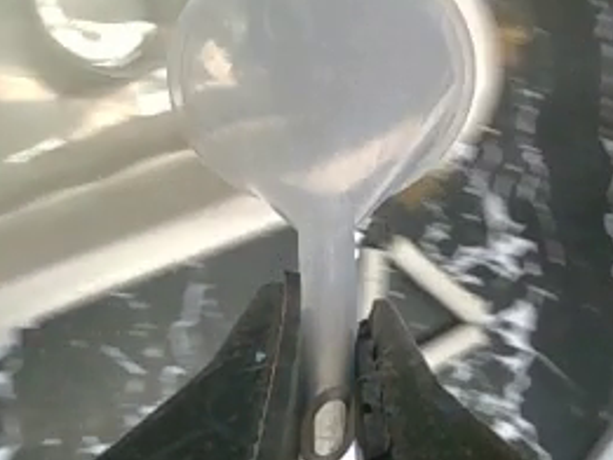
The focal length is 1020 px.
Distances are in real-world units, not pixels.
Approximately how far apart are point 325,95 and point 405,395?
8.6 centimetres

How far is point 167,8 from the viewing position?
39.8 centimetres

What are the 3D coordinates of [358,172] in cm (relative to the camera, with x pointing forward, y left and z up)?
(17.0, -0.9, 1.0)

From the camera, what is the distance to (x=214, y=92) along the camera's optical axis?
0.588 ft

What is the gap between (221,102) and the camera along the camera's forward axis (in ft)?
0.584

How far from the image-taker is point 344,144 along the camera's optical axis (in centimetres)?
17.3

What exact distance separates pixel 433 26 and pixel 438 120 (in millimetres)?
18

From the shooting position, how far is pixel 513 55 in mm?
450

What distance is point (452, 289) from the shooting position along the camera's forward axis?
17.33 inches

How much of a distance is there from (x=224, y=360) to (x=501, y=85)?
0.358 m

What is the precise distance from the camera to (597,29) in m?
0.461

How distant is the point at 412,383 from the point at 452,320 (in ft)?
1.151

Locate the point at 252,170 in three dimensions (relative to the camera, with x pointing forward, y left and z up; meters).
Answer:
(0.172, 0.009, 0.010)

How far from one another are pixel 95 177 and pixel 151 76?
45 millimetres

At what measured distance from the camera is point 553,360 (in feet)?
1.538

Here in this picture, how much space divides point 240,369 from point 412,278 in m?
0.333

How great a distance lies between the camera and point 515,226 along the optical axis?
0.457 metres

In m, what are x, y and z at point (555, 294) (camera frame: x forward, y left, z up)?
(0.466, -0.115, -0.030)
